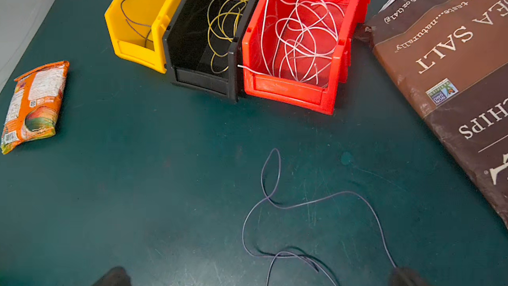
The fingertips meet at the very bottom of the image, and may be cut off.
Q1. how much further does the gripper need to advance to be level with the red bin @ (286, 90)
Report lengths in inches. Format: JSON
A1. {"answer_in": 10.4}

Q2. left or right for the red bin @ (286, 90)
Format: JSON
A2. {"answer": "right"}

Q3. 20 inches forward along the gripper axis — would that still leave it short of the black bin @ (205, 82)? Format: JSON
A3. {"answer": false}

Q4. Work out how far left or right the black bin @ (205, 82) is from the claw. Report lengths in inches. Format: JSON Positive means right.
A4. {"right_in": -3.0}

